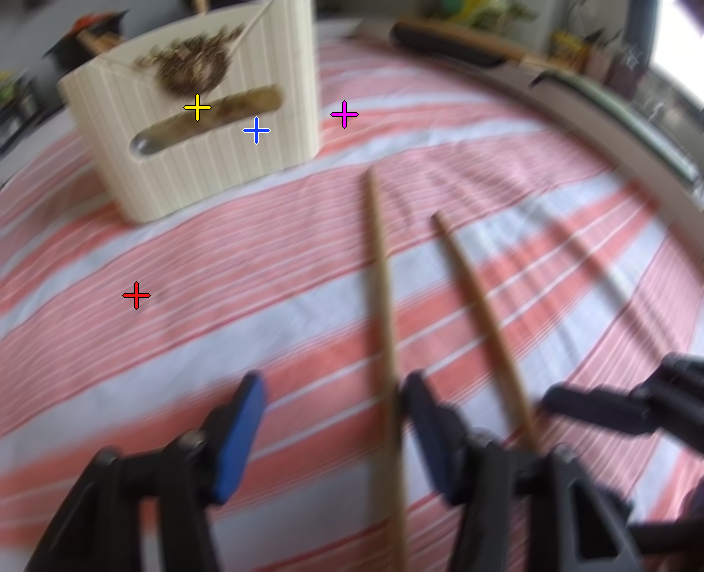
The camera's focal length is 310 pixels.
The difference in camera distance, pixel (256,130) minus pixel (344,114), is -3.5 inches.
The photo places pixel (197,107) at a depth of 5.4 inches.
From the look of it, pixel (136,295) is 5.6 inches from the camera.
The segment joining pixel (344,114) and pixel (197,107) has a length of 6.2 inches.
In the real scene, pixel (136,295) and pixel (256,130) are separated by 4.9 inches, point to point.
